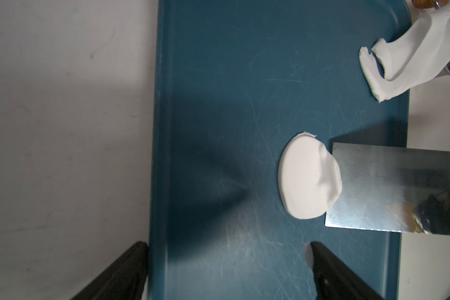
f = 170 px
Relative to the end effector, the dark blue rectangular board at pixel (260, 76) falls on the right.
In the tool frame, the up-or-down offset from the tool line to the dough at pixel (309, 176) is 0.2 in up.
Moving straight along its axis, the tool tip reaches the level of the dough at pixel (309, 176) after 2.2 in.
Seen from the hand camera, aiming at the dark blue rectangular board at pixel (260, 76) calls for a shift up.
